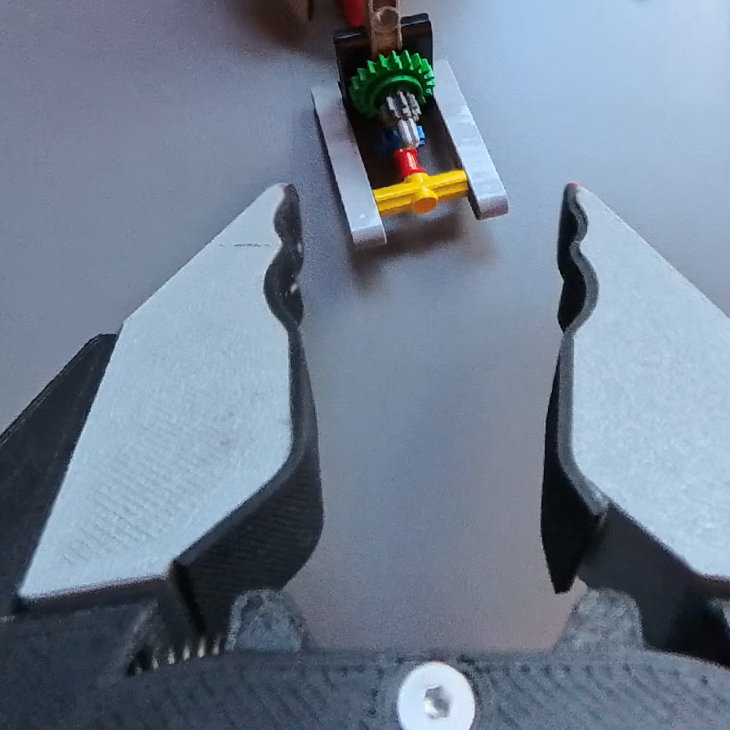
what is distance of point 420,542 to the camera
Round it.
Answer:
around 0.16 m
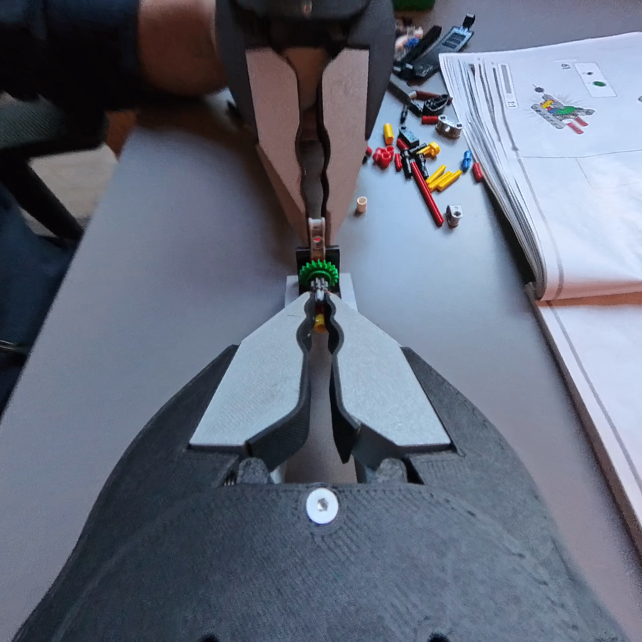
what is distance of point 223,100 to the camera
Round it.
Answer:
around 0.28 m
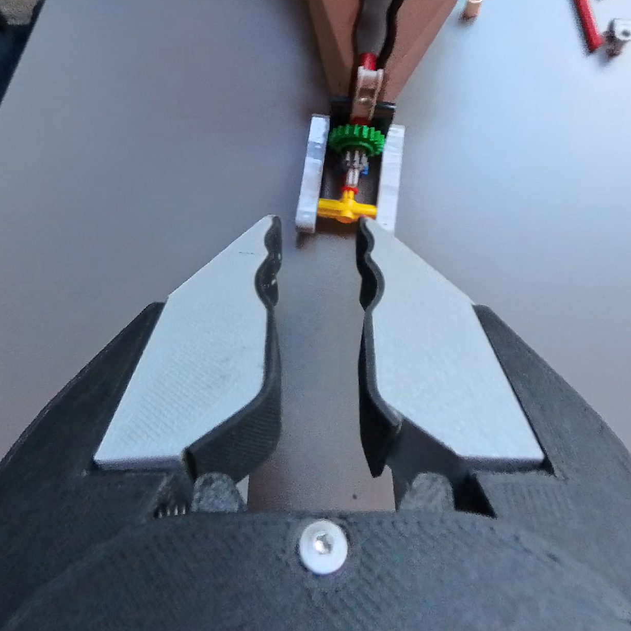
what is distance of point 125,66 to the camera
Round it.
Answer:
around 0.20 m
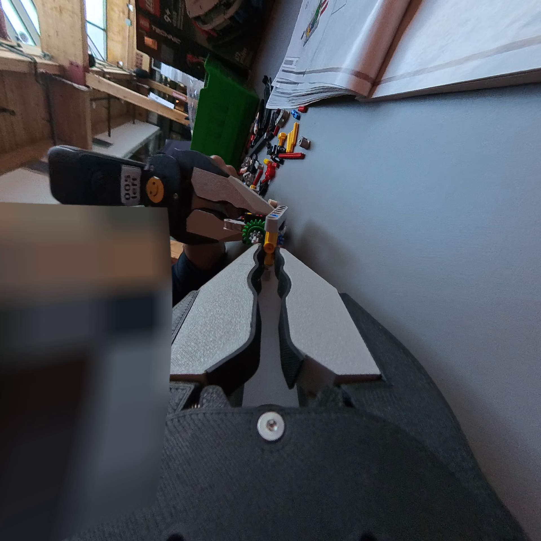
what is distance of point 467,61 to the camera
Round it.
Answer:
around 0.08 m
